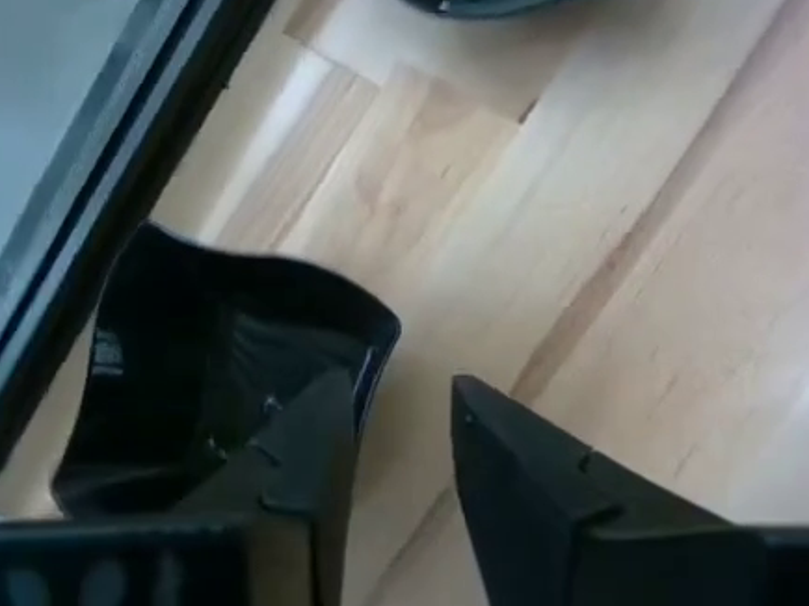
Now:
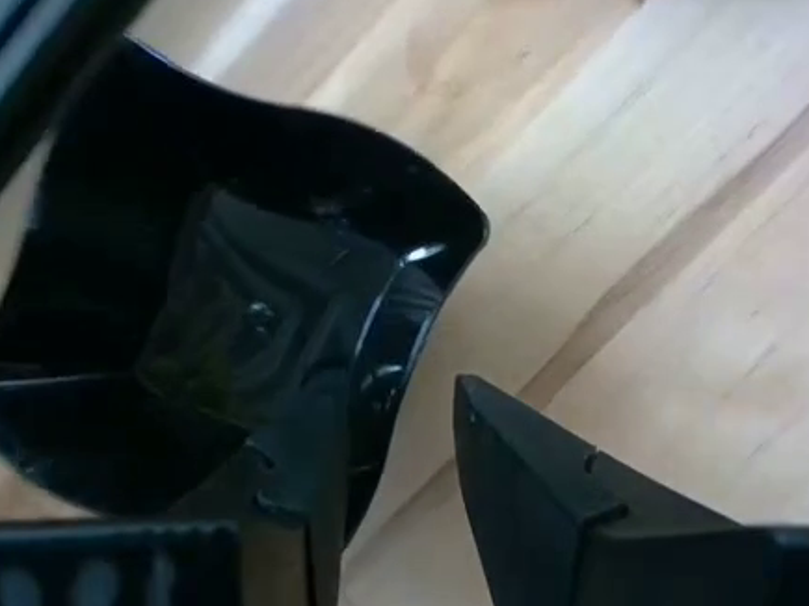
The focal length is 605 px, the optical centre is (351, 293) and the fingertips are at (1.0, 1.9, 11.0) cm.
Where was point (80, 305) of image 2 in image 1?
[135, 418]
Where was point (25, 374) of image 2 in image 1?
[104, 473]
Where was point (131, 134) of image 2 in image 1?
[156, 286]
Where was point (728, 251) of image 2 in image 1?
[622, 308]
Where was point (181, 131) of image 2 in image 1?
[191, 279]
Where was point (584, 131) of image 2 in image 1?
[497, 226]
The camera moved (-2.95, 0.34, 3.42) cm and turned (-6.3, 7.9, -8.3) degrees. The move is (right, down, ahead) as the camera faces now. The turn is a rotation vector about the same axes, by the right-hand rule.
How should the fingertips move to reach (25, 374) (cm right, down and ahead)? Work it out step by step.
Same point in image 1: (104, 473)
Lens distortion: small
With the camera's turn undone = (104, 473) rotated by (6.3, -7.9, 8.3) degrees = (-13, 368)
Shift in x = -13 − 25 = -38 px
Pixels from centre = -13 − 351 = -364 px
Depth = (focal length × move right − pixels from centre × move ahead) / shift = (605 × (-2.95) − (-364) × 3.42) / (-38) = (-1784.75 − (-1244.88)) / (-38) = -539.87 / (-38) = 14.2 cm
Right of the camera = (x − centre x) × depth / focal length = (25 − 351) × 14.2 / 605 = -7.7 cm
Down from the camera = (y − centre y) × depth / focal length = (374 − 293) × 14.2 / 605 = 1.9 cm
From the fingertips = (right, down, depth) − fingertips = (-7.7, 1.9, 14.2) − (1.0, 1.9, 11.0) = (-8.7, 0.0, 3.2) cm
Between the fingers? no
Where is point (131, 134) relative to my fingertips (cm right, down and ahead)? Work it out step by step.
Same point in image 1: (156, 286)
Lens distortion: small
With the camera's turn undone = (156, 286) rotated by (6.3, -7.9, 8.3) degrees = (65, 181)
Shift in x = 65 − 131 = -66 px
Pixels from centre = 65 − 351 = -286 px
Depth = (focal length × move right − pixels from centre × move ahead) / shift = (605 × (-2.95) − (-286) × 3.42) / (-66) = (-1784.75 − (-978.12)) / (-66) = -806.63 / (-66) = 12.2 cm
Right of the camera = (x − centre x) × depth / focal length = (131 − 351) × 12.2 / 605 = -4.4 cm
Down from the camera = (y − centre y) × depth / focal length = (134 − 293) × 12.2 / 605 = -3.2 cm
From the fingertips = (right, down, depth) − fingertips = (-4.4, -3.2, 12.2) − (1.0, 1.9, 11.0) = (-5.4, -5.1, 1.2) cm
Between the fingers? no
